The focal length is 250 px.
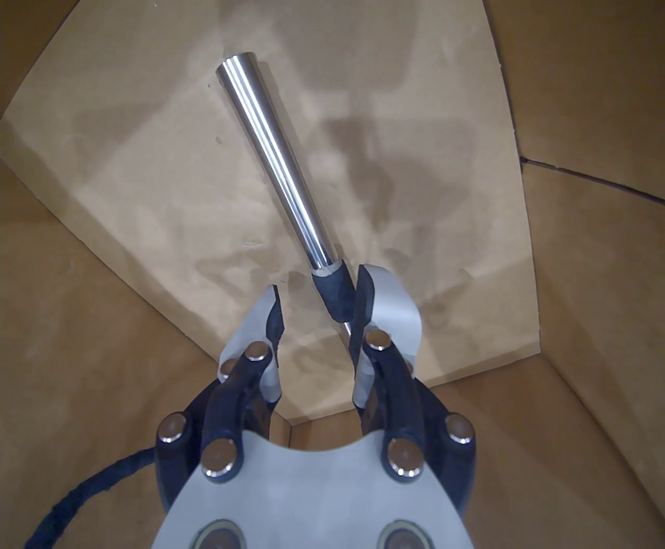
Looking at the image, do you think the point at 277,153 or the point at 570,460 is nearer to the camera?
the point at 277,153

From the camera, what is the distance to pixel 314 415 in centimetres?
22.8

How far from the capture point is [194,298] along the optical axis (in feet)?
0.515

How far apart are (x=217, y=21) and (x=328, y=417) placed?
27.1 centimetres

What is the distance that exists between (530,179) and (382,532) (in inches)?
5.47

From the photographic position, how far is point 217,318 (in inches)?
6.53

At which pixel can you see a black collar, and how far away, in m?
(335, 296), 0.136 m

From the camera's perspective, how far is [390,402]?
0.069 meters

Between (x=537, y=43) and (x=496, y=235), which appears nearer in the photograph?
(x=537, y=43)

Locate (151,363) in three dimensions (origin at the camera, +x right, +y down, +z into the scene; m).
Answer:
(-0.108, 0.055, 0.152)

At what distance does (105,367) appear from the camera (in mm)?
128

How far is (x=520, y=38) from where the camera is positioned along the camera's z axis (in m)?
0.074

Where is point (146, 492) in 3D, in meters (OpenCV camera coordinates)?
(-0.094, 0.113, 0.122)

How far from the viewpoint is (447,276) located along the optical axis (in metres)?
0.146

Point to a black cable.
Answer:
[78, 500]

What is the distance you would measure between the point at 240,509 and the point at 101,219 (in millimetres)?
152

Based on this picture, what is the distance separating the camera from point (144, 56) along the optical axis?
9.0 cm

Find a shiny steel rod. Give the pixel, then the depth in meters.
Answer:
(275, 151), 0.102 meters

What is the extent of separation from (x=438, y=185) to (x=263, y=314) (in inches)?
3.97

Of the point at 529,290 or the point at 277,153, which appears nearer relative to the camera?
the point at 277,153
